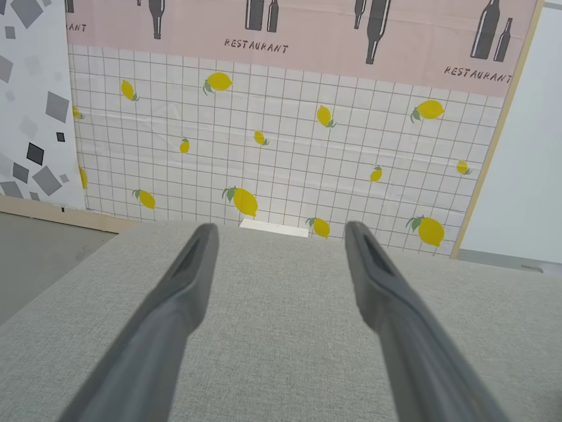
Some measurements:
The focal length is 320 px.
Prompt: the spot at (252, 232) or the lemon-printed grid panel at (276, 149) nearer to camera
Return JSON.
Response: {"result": "spot at (252, 232)"}

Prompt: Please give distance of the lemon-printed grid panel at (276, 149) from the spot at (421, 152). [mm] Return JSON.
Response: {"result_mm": 421}

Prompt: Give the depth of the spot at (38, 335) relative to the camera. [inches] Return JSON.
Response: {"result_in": 11.9}

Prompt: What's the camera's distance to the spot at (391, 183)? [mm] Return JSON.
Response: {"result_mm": 986}

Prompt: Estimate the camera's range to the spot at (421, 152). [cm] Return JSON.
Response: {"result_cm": 94.4}

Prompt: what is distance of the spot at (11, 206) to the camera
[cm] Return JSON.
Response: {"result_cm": 118.3}

